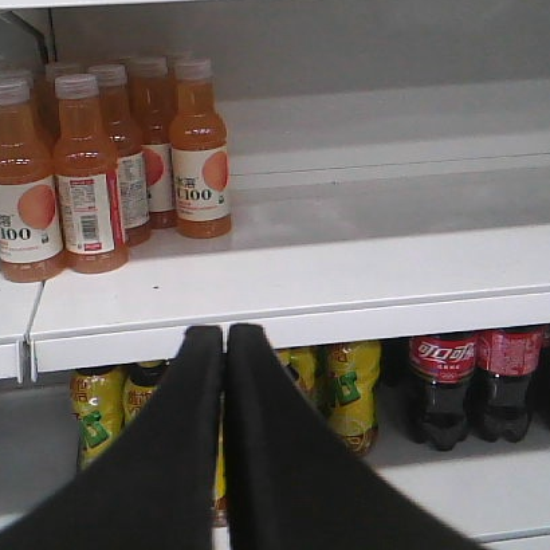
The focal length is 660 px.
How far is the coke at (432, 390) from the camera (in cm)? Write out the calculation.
Actual size ~ 6.5 cm
Opposite edges: (411, 390), (466, 391)
Size in the image = sqrt((466 - 411)**2 + (391 - 390)**2) = 55 px
Distance = focal length * actual size / size in the image = 660 * 6.5 / 55 = 78.0 cm
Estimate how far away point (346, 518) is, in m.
0.06
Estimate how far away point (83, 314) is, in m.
0.61
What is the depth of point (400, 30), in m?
0.87
